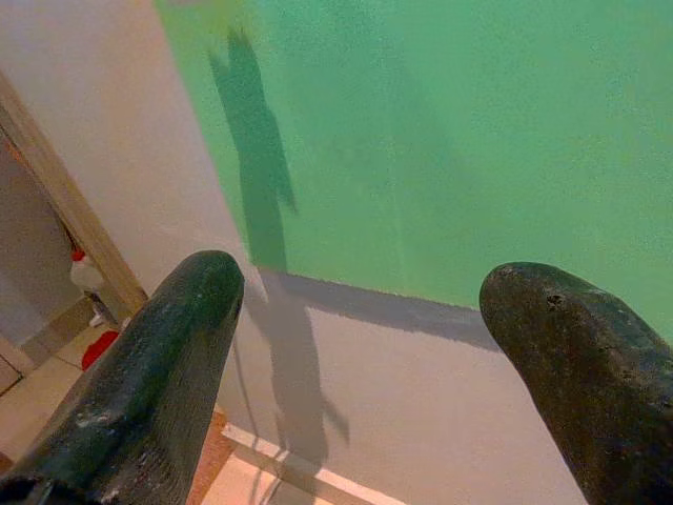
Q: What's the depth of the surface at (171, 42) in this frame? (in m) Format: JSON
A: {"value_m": 0.327}
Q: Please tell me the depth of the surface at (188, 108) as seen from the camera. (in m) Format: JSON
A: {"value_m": 0.370}
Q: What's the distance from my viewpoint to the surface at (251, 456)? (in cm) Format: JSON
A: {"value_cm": 86.6}
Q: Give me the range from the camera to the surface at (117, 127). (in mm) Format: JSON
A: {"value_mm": 442}
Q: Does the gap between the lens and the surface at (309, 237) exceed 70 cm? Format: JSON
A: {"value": false}
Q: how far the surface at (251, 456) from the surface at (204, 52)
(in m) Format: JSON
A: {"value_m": 0.799}
